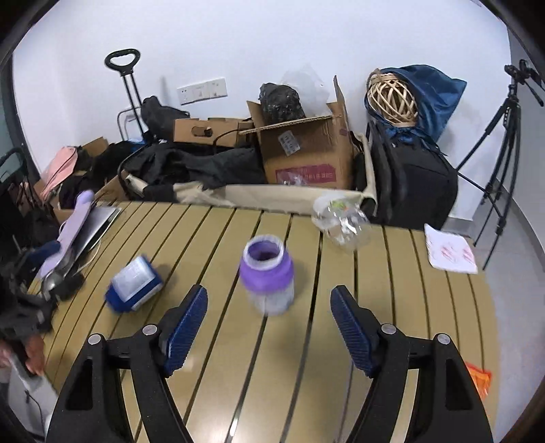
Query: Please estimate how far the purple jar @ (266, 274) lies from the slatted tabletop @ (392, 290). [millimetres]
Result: 198
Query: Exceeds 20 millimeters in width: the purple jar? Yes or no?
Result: Yes.
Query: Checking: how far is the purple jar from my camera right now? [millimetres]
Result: 210
